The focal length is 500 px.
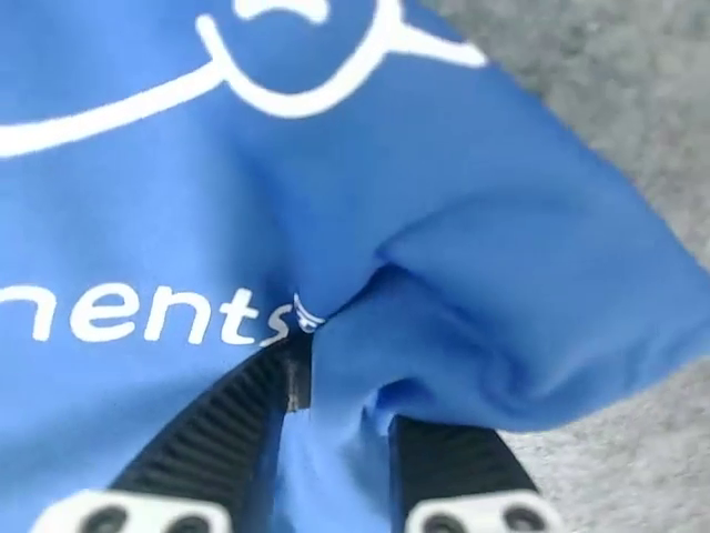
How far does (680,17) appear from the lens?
79 millimetres

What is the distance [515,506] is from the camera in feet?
0.25

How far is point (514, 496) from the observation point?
0.08m

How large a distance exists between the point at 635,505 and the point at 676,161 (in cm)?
12.0

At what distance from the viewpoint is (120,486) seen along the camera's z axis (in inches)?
3.09

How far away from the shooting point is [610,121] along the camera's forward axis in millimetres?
88

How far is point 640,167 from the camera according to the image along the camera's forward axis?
3.64 inches

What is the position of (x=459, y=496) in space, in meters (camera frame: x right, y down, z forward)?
(0.015, 0.037, 0.081)

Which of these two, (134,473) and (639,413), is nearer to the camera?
(134,473)

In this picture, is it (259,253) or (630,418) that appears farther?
(630,418)

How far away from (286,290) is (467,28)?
6.1cm

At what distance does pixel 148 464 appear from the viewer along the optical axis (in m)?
0.08

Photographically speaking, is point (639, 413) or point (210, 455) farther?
point (639, 413)

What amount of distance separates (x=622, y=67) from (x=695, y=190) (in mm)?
29

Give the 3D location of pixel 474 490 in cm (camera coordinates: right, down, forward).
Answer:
(1.8, 3.6, 8.2)

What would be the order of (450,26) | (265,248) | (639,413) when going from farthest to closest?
1. (639,413)
2. (265,248)
3. (450,26)

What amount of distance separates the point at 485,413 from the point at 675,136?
2.43 inches

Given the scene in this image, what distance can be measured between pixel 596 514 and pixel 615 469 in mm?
25

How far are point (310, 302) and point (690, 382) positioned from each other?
0.320 ft

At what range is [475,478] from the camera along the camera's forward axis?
8.5 centimetres

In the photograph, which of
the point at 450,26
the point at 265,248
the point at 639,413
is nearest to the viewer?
the point at 450,26

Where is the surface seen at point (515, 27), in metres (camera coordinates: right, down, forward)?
(0.024, -0.038, 0.080)

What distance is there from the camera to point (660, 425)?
0.14 metres
